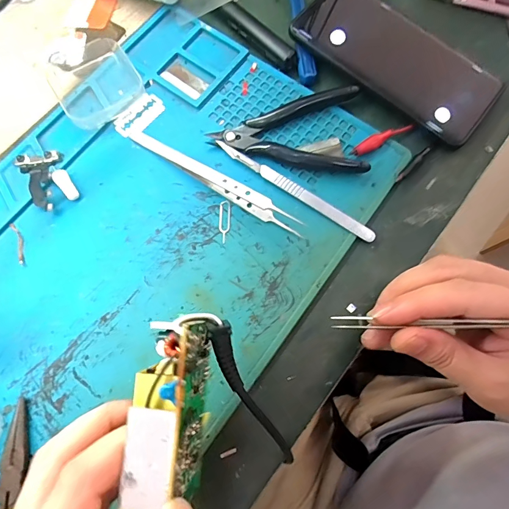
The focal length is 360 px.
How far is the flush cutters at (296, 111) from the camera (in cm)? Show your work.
Edges: (209, 134), (370, 167)
Real span ≈ 12.5 cm
Apparent span = sqrt((370 - 209)^2 + (167 - 134)^2) = 164 px
Depth = focal length * real span / apparent span = 360 * 12.5 / 164 = 27.4 cm
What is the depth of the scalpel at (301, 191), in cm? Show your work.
Edges: (216, 141), (375, 239)
Real span ≈ 13.9 cm
Apparent span = sqrt((375 - 216)^2 + (239 - 141)^2) = 187 px
Depth = focal length * real span / apparent span = 360 * 13.9 / 187 = 26.8 cm
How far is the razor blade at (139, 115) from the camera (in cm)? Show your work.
Edges: (119, 133), (159, 98)
Real span ≈ 4.3 cm
Apparent span = sqrt((159 - 119)^2 + (133 - 98)^2) = 53 px
Depth = focal length * real span / apparent span = 360 * 4.3 / 53 = 29.2 cm
